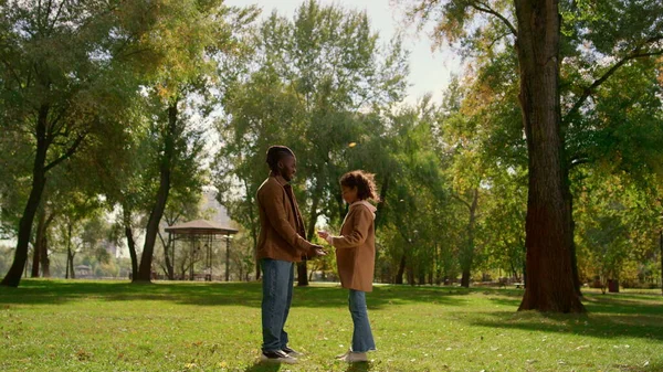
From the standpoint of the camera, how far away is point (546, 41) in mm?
16062

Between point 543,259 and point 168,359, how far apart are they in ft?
34.8

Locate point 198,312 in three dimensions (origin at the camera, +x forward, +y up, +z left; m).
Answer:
(14.52, -2.63, 2.75)

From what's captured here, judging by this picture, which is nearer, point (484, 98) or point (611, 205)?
point (484, 98)

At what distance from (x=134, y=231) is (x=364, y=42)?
1853 inches

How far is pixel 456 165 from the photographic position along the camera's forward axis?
93.0 ft

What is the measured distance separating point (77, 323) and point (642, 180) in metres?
18.7

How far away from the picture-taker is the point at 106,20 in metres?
23.3

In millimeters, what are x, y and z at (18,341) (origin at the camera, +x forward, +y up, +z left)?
(8406, -1863, 3746)

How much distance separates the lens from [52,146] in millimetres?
28172

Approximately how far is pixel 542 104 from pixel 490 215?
25.4 m

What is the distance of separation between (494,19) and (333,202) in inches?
536

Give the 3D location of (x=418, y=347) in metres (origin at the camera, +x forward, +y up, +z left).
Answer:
(9.11, -2.09, -1.12)

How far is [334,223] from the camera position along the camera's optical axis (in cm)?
3641

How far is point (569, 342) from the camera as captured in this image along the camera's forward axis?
391 inches

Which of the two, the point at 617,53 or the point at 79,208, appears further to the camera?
the point at 79,208

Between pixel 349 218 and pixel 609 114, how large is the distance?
61.7ft

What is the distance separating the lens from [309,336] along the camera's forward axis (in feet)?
33.5

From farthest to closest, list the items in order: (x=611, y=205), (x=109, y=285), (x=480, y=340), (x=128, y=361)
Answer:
(x=611, y=205), (x=109, y=285), (x=480, y=340), (x=128, y=361)

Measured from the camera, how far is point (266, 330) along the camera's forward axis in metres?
7.11

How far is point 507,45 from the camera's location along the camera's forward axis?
25.7 meters

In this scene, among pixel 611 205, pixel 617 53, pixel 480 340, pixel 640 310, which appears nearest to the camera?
pixel 480 340

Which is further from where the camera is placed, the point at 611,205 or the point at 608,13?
the point at 611,205
